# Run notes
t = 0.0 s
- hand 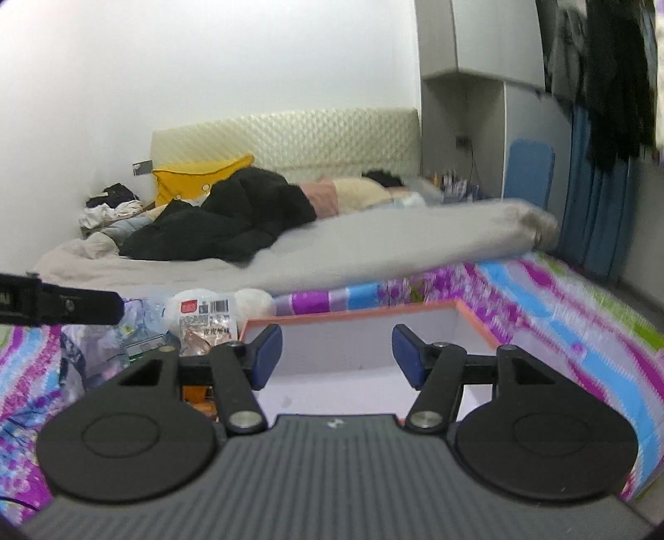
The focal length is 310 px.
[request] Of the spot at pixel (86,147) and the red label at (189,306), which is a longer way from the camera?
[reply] the spot at pixel (86,147)
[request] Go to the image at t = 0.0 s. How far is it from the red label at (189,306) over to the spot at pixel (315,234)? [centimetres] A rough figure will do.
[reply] 52 cm
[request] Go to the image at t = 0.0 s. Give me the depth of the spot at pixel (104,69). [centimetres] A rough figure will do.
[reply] 146 cm
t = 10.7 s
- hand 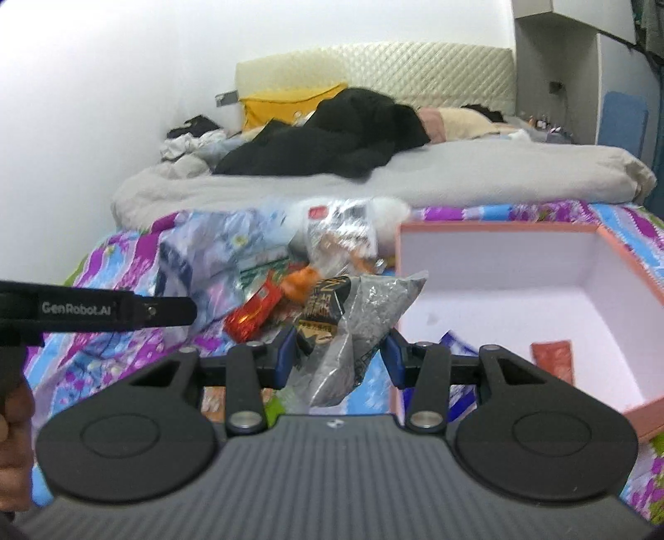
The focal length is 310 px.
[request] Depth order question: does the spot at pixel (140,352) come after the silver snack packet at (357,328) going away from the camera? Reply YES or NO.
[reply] YES
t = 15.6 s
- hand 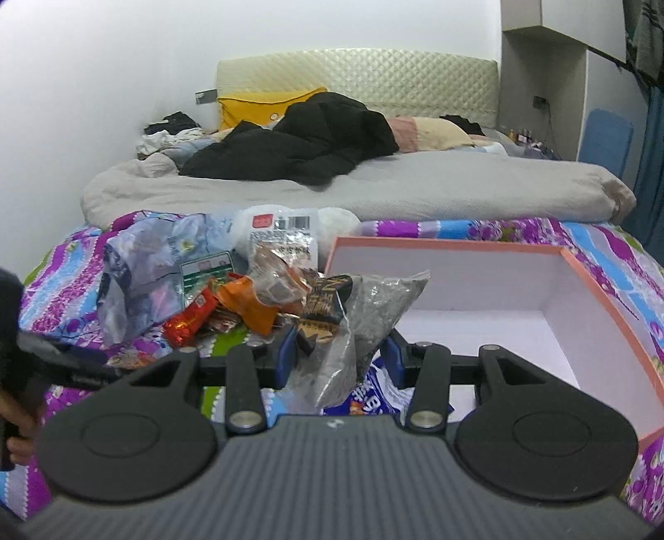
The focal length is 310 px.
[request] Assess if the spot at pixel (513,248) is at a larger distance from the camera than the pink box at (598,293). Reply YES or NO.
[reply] YES
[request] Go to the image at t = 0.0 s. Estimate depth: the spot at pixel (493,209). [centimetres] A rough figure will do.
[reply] 95 cm
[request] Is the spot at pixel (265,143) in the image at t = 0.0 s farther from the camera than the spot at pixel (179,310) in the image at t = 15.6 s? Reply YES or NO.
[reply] YES
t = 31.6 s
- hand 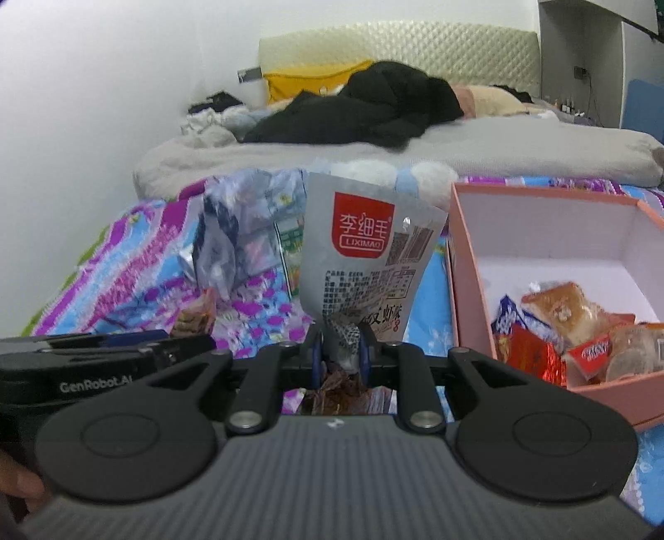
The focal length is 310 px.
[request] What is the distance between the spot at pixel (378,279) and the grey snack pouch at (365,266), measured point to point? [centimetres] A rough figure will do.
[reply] 1 cm
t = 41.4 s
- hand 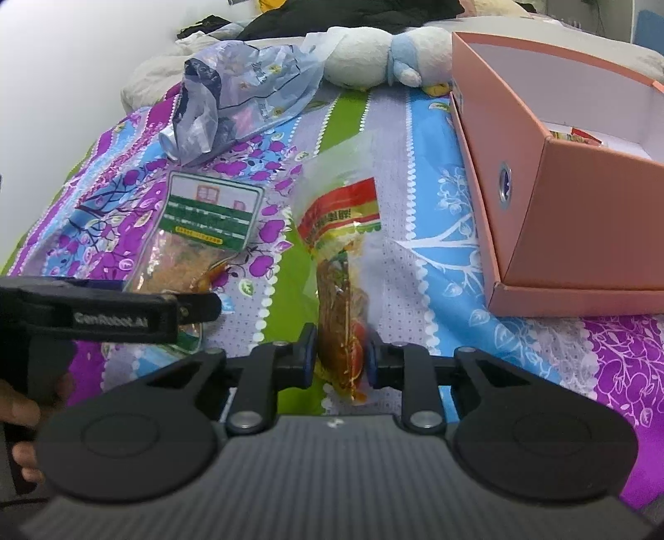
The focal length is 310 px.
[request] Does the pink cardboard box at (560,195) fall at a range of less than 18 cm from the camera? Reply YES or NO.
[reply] YES
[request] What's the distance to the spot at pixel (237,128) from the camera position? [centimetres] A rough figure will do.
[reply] 38 cm
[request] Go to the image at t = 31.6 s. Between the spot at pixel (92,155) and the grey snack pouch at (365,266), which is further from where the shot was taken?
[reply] the spot at pixel (92,155)
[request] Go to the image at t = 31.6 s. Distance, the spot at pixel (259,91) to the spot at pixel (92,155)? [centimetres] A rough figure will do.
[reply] 119 cm
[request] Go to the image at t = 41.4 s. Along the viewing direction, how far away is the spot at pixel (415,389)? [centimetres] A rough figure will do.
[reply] 7 cm
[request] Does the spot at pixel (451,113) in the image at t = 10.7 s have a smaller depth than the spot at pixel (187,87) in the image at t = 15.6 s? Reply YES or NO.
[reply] YES
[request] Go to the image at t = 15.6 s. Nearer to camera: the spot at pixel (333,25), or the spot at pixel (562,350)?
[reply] the spot at pixel (562,350)
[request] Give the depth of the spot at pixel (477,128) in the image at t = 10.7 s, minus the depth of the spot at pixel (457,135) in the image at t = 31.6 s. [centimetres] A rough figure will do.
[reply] 28 cm
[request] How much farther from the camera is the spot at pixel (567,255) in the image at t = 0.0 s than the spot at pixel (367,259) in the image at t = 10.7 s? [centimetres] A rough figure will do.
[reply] 161 cm
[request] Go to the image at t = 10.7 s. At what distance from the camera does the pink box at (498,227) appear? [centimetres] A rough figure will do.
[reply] 38 cm
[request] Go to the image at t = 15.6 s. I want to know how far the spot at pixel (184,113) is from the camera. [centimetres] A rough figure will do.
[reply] 184 cm
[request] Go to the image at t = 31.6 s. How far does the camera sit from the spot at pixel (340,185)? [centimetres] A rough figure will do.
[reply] 10 cm
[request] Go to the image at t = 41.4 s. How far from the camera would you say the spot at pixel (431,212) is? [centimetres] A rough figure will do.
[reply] 25 cm
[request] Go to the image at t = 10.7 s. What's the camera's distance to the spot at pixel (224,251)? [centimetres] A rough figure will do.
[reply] 50 cm
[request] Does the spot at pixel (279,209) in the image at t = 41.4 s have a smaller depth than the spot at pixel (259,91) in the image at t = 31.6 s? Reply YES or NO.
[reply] YES
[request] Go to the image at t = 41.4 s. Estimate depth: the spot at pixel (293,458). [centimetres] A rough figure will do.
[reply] 5 cm
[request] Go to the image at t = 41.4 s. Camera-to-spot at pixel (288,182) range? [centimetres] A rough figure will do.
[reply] 31 cm
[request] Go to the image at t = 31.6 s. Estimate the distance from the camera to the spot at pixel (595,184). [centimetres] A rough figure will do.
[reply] 51 cm
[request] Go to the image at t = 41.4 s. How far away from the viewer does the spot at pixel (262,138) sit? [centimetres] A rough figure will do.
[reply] 39 cm
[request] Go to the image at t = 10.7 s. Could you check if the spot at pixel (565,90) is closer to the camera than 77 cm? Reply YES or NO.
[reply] NO
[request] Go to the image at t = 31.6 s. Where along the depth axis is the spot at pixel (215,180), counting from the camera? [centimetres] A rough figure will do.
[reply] 67 cm
